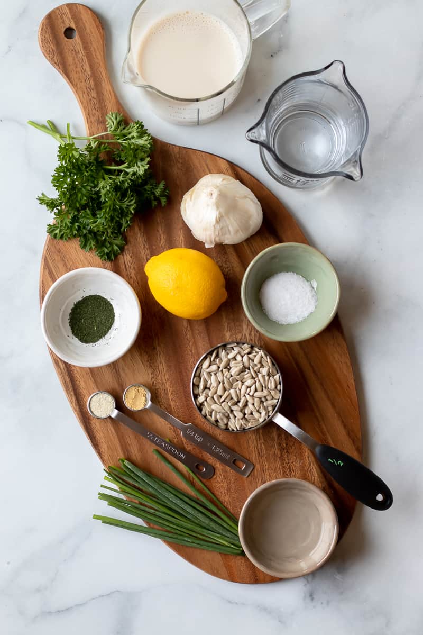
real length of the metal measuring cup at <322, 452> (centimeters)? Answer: Approximately 17.2 cm
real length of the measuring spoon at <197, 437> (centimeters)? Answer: Approximately 11.3 cm
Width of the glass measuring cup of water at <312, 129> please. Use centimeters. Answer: Approximately 8.3 cm
